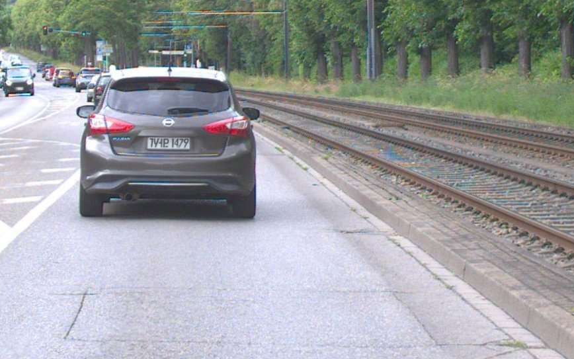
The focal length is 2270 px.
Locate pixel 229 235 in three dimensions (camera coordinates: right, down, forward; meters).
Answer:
(-0.52, 0.50, 20.50)

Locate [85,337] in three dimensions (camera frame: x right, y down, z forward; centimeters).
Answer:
(-113, 88, 1275)

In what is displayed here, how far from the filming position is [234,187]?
21.7 metres

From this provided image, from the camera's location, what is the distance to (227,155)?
854 inches

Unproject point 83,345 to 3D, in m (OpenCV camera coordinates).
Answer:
(-1.11, 0.89, 12.33)

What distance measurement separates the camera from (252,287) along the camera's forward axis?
1569 cm

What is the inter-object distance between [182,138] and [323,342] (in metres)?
9.06

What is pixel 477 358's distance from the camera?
476 inches

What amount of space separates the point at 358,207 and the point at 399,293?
964 cm

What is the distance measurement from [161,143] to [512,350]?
957 cm

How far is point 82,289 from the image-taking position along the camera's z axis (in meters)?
15.5

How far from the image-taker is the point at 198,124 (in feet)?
71.2

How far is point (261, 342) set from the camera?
12.6 meters

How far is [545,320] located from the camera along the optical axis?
1310 cm

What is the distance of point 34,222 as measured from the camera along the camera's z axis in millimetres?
21739
